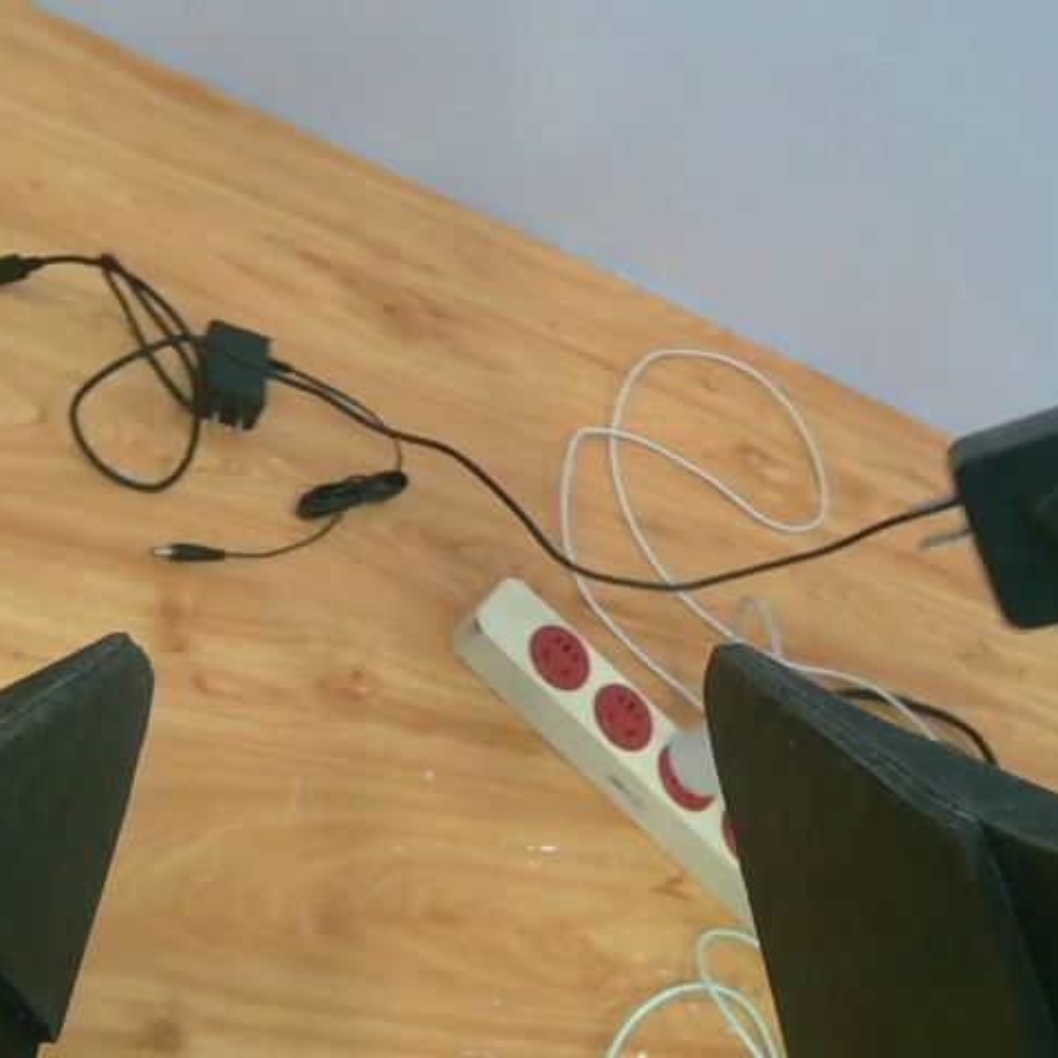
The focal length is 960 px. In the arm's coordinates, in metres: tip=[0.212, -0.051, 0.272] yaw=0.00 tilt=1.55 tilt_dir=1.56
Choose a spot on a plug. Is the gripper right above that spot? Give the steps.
Plug: at (1028, 547)
Going straight down, the gripper lands at: (88, 1002)
Gap right in the picture ≈ 0.213 m
Gap up in the picture ≈ 0.108 m
Picture right, in the arm's axes = (cos(yaw), sin(yaw)) = (cos(0.00), sin(0.00)) = (1.000, 0.000)
Picture up, in the arm's axes = (-sin(yaw), cos(yaw)) = (0.000, 1.000)
Move = gap right × picture right + gap up × picture up = 0.213 × (1.000, 0.000) + 0.108 × (0.000, 1.000) = (0.213, 0.108) m
New position = tip + move = (0.212, -0.051) + (0.213, 0.108) = (0.425, 0.057) m
Distance to move = √(0.213² + 0.108²) = 0.239 m
Lined up (within 0.02 m)? 0.239 ≥ 0.02, so no
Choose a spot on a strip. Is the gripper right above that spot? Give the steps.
Strip: at (580, 688)
Going straight down, the gripper lands at: (88, 1002)
Gap right in the picture ≈ 0.203 m
Gap up in the picture ≈ 0.168 m
Picture right, in the arm's axes = (cos(yaw), sin(yaw)) = (cos(0.00), sin(0.00)) = (1.000, 0.000)
Picture up, in the arm's axes = (-sin(yaw), cos(yaw)) = (0.000, 1.000)
Move = gap right × picture right + gap up × picture up = 0.203 × (1.000, 0.000) + 0.168 × (0.000, 1.000) = (0.203, 0.168) m
New position = tip + move = (0.212, -0.051) + (0.203, 0.168) = (0.415, 0.117) m
Distance to move = √(0.203² + 0.168²) = 0.264 m
Lined up (within 0.02 m)? 0.264 ≥ 0.02, so no
